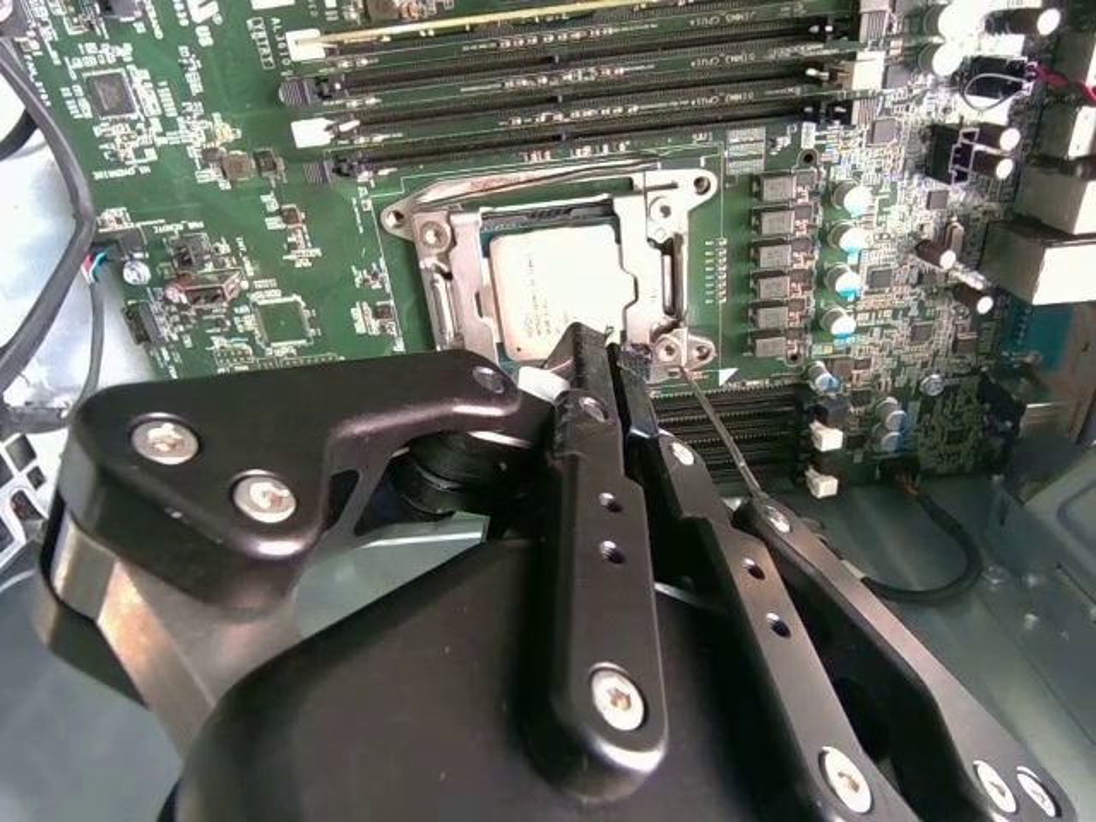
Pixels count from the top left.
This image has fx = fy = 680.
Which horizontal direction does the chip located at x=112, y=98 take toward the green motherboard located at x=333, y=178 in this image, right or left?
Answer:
right
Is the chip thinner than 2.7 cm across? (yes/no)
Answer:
yes
